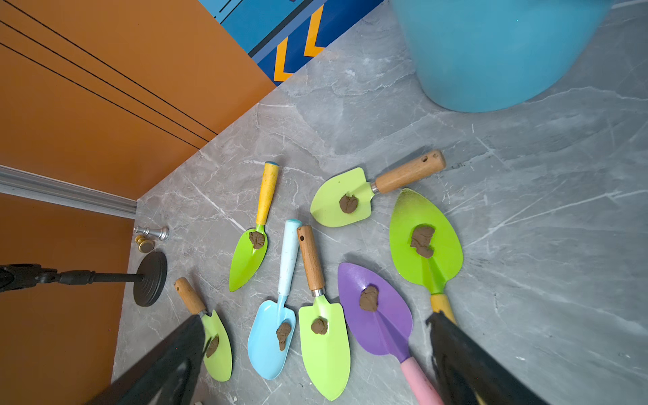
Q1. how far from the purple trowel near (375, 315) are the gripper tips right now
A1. ~19.9 cm

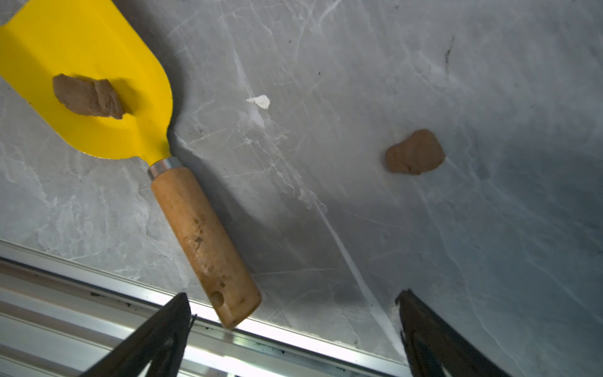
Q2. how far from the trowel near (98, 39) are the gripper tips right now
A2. ~16.9 cm

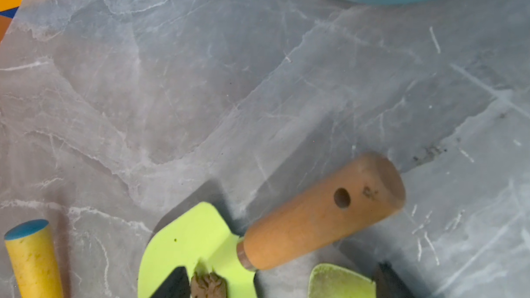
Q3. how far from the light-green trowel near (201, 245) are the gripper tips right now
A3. ~9.5 cm

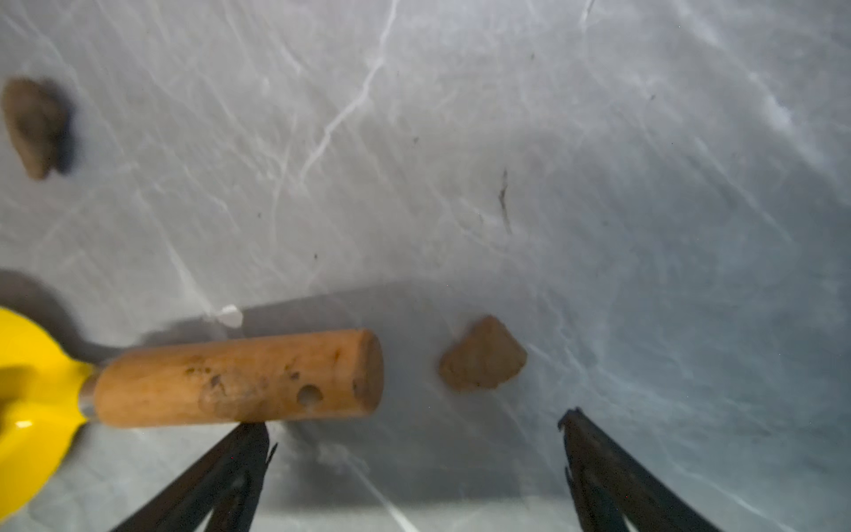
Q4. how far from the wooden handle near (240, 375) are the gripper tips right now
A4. ~5.5 cm

